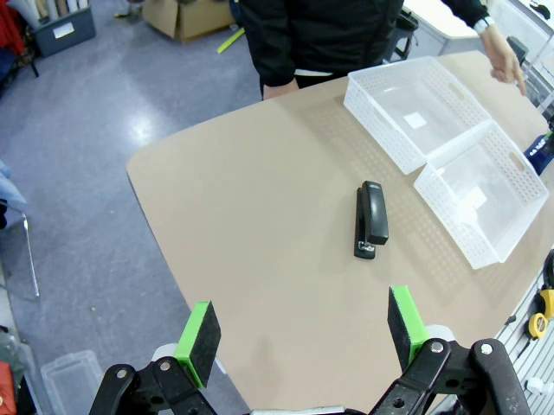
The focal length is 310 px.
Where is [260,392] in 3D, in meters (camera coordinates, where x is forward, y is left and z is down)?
(0.356, 0.022, 0.230)

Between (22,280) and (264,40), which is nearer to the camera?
(264,40)

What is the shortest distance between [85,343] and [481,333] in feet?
4.520

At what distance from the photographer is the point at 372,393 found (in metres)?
0.369

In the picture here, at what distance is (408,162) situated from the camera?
0.513 metres

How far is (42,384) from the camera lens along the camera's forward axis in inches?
35.75

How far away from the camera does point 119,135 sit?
157.2 cm

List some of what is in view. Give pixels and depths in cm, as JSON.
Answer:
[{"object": "stapler", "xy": [372, 219], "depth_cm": 42.7}]

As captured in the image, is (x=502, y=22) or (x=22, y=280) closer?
(x=22, y=280)

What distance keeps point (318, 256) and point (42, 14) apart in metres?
2.698

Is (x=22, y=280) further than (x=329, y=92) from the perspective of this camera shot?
Yes

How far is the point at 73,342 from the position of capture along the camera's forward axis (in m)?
1.063

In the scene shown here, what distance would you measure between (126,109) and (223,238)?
63.61 inches

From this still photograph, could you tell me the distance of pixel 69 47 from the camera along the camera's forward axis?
6.250 feet

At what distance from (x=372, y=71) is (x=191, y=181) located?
40.4 cm

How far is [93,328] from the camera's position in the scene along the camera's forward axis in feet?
3.646

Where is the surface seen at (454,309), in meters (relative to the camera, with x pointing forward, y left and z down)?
(0.438, -0.288, 0.159)

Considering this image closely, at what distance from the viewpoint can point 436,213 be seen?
50.6cm
